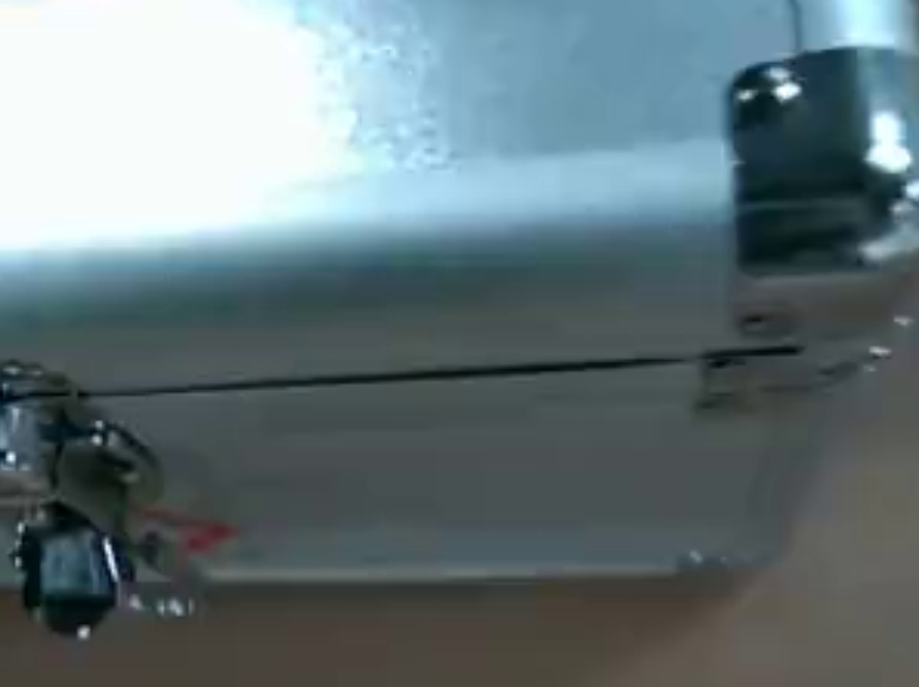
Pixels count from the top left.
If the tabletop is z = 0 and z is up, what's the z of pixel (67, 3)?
152 millimeters
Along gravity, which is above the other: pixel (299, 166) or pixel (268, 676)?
pixel (299, 166)
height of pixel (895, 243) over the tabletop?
146 millimeters
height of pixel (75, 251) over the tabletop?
150 millimeters
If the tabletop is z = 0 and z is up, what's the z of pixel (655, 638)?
0 millimeters
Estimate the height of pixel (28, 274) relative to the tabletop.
150 millimeters
